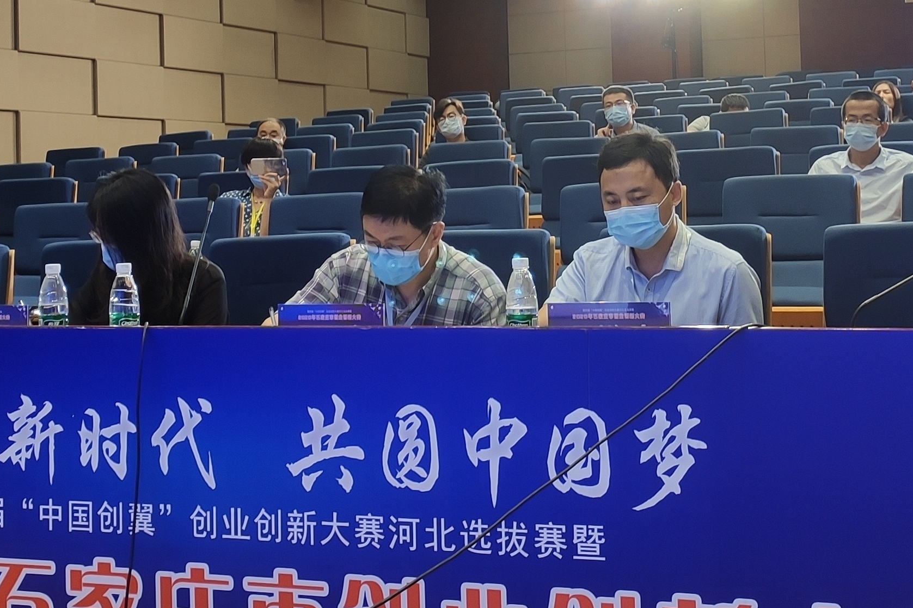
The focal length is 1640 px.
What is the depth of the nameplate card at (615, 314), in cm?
315.3
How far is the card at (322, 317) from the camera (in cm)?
332.8
